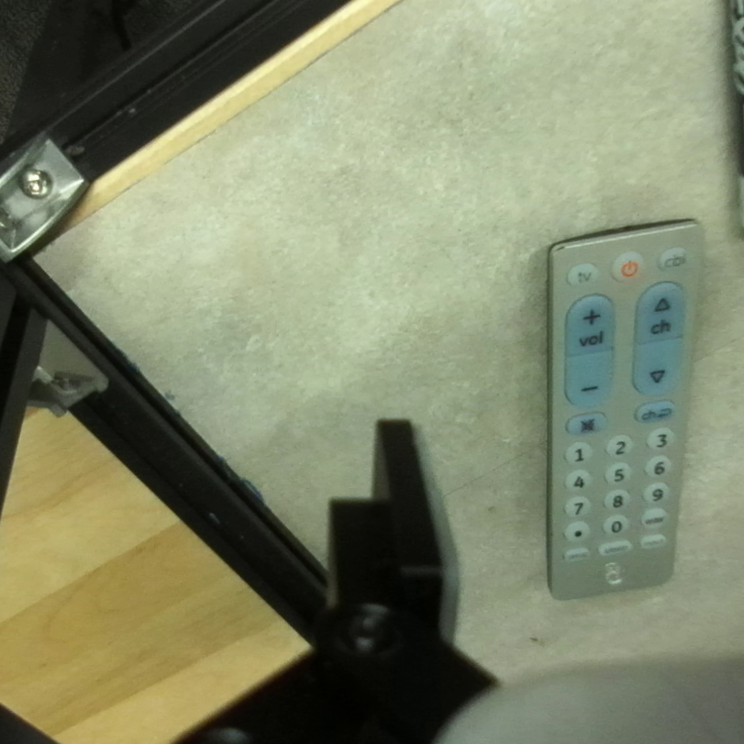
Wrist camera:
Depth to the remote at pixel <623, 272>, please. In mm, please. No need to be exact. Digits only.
307
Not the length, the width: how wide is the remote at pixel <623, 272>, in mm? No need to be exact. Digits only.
48
